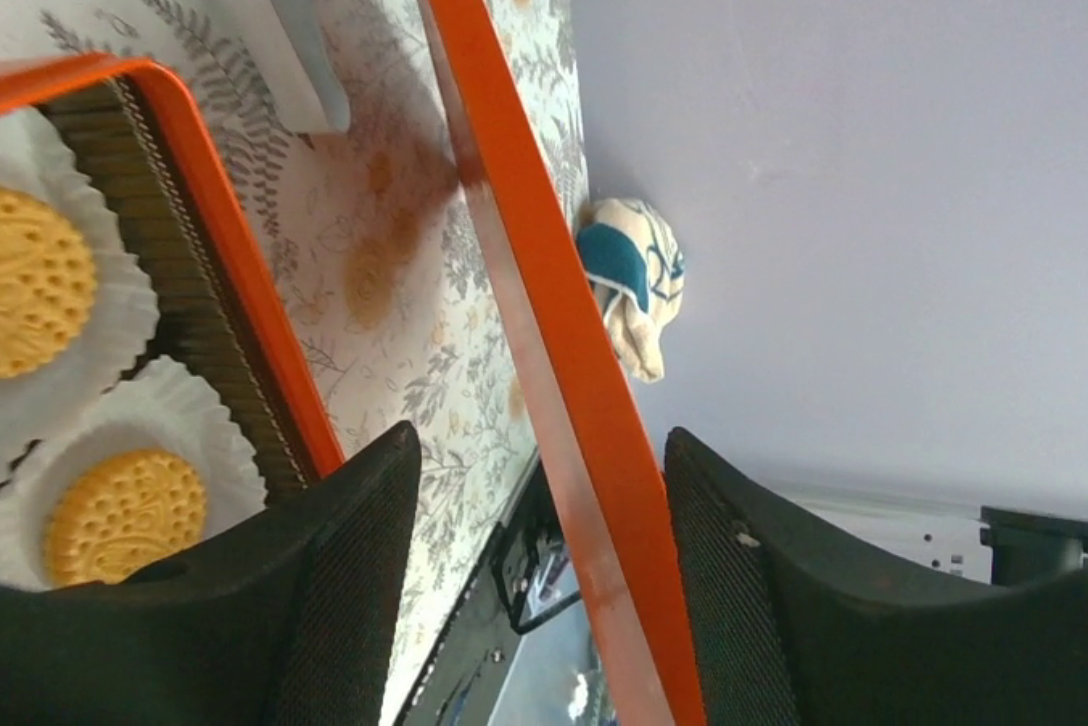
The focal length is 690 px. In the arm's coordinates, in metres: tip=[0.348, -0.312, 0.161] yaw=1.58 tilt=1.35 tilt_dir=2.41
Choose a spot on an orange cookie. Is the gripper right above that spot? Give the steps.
Orange cookie: at (126, 520)
Where the gripper would land: (101, 403)
Error right in the image: about 0.013 m
Error up in the image: about -0.038 m
Image right, in the arm's axes = (cos(yaw), sin(yaw)) = (cos(1.58), sin(1.58)) = (-0.009, 1.000)
Image up, in the arm's axes = (-sin(yaw), cos(yaw)) = (-1.000, -0.009)
Move = error right * image right + error up * image up = 0.013 * (-0.009, 1.000) + (-0.038) * (-1.000, -0.009) = (0.038, 0.013) m
Target = tip + move = (0.348, -0.312) + (0.038, 0.013) = (0.386, -0.299) m
Length of the move = sqrt(0.038^2 + 0.013^2) = 0.040 m
Lined up (within 0.02 m)? 0.040 >= 0.02, so no
